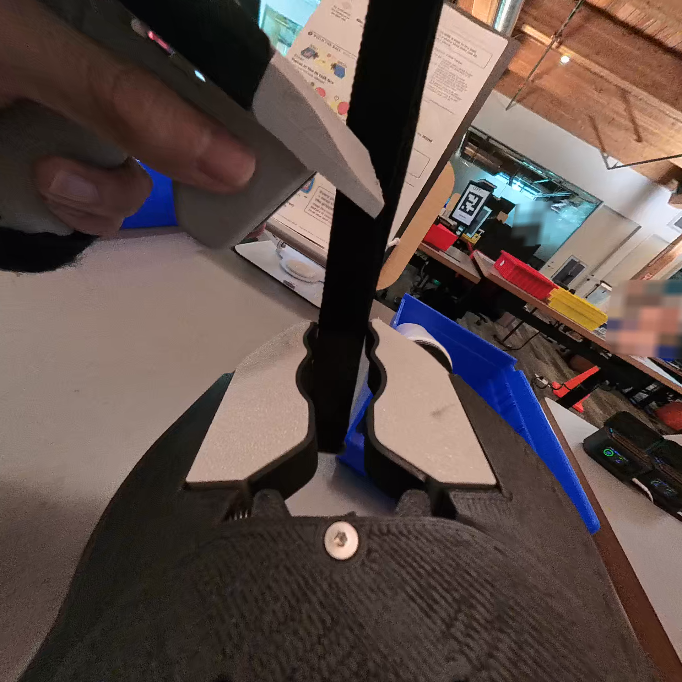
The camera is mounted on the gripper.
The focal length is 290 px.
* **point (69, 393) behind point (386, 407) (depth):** 14.1cm
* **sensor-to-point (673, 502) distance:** 48.2cm
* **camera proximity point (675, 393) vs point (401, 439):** Point (401, 439)
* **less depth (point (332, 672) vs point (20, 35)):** Point (332, 672)
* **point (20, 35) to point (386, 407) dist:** 12.7cm
